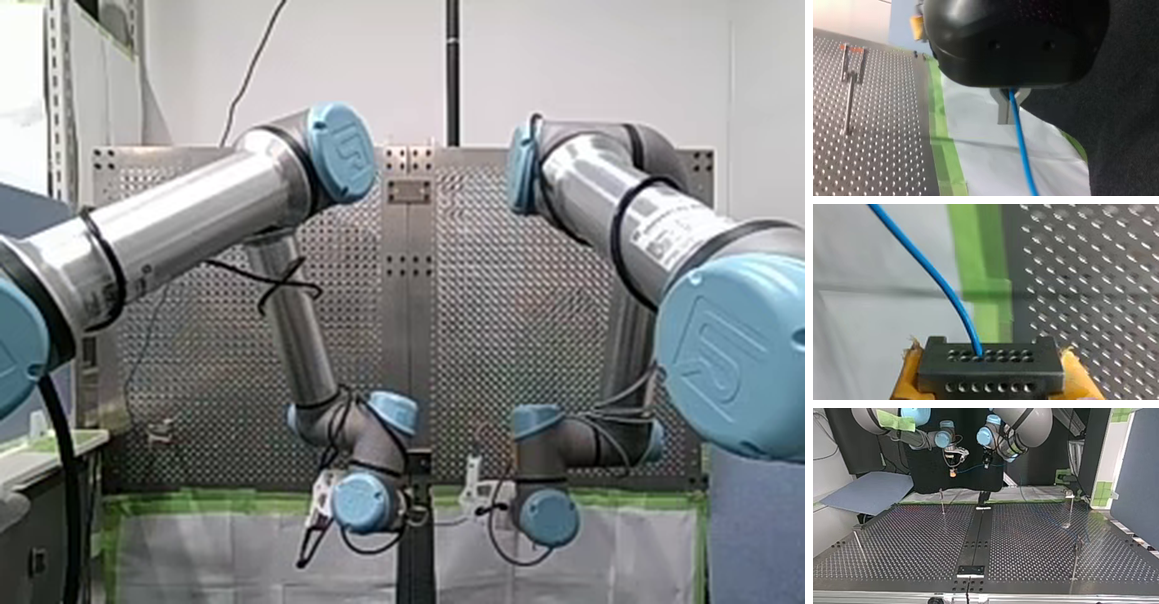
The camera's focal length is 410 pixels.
Depth reading at the connector located at (990, 372)? Answer in millimetres. Answer in a sentence. The connector located at (990, 372) sits about 112 mm away.
the depth at the spot at (986, 297)? Answer in millimetres. Tell me briefly. About 408 mm from the camera.
If I'm looking through this camera, how far away is the spot at (962, 247)? Answer in millimetres. Answer in a sentence. It's roughly 391 mm from the lens.
farther from camera: the spot at (846, 343) than the spot at (850, 211)? Yes
Estimate the true distance between the spot at (1051, 226) and the connector located at (990, 372). Answer in millimetres. Tell me briefly. roughly 271 mm
Compute the depth of the spot at (866, 358) in camera coordinates. Answer in millimetres. Tell me briefly. Roughly 510 mm from the viewpoint.
Less than 500 mm from the camera: is that where the spot at (1051, 226) is? Yes
